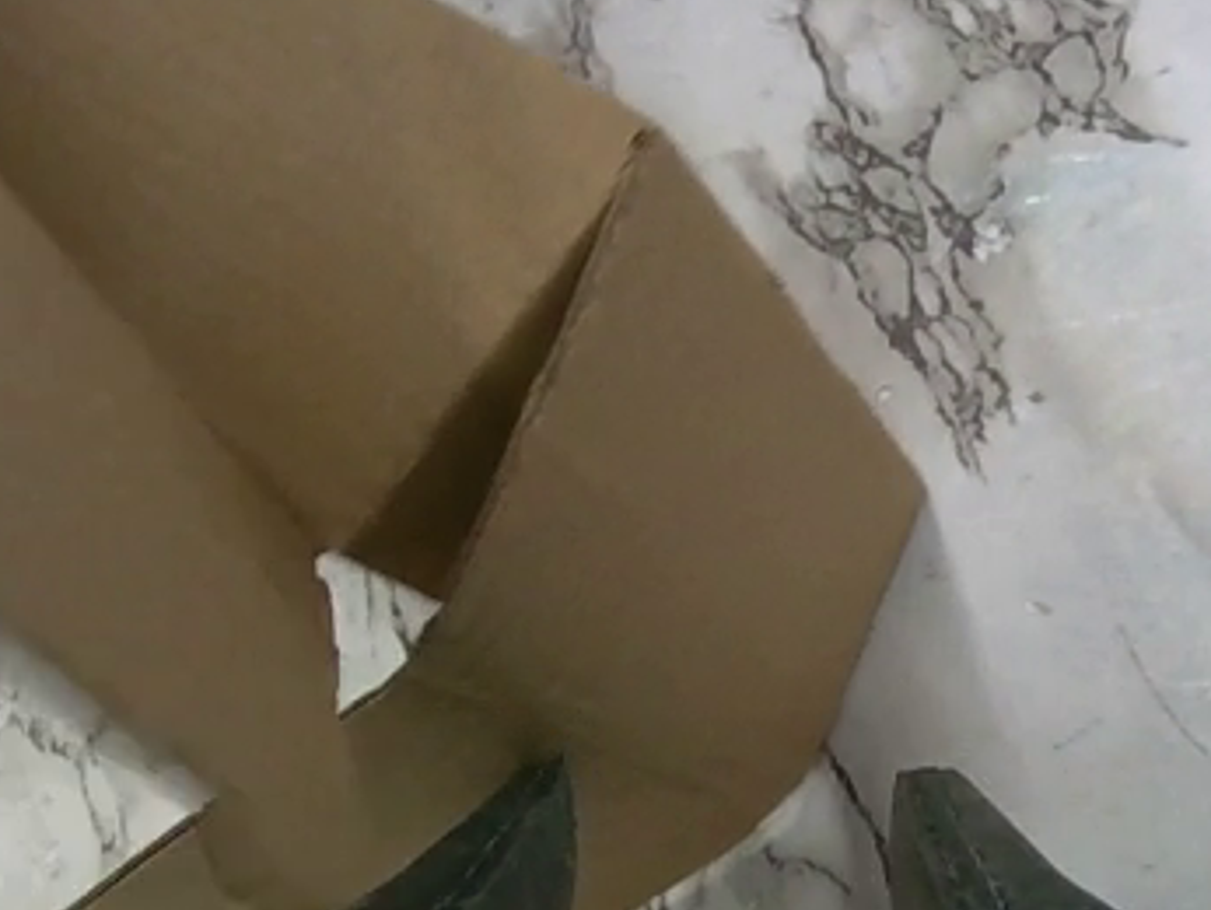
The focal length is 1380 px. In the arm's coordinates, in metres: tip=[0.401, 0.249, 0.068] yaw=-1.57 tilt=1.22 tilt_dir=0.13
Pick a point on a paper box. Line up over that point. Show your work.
Paper box: pixel (138, 264)
Going straight down, the gripper lands at: (867, 857)
Offset right in the image: about -0.042 m
Offset up in the image: about 0.045 m
Image right, in the arm's axes = (cos(yaw), sin(yaw)) = (cos(-1.57), sin(-1.57)) = (0.001, -1.000)
Image up, in the arm's axes = (-sin(yaw), cos(yaw)) = (1.000, 0.001)
Move = offset right * image right + offset up * image up = -0.042 * (0.001, -1.000) + 0.045 * (1.000, 0.001) = (0.045, 0.042) m
New position = tip + move = (0.401, 0.249) + (0.045, 0.042) = (0.446, 0.291) m
Length of the move = sqrt(0.045^2 + 0.042^2) = 0.062 m
Already lined up (within 0.02 m)? 0.062 >= 0.02, so no
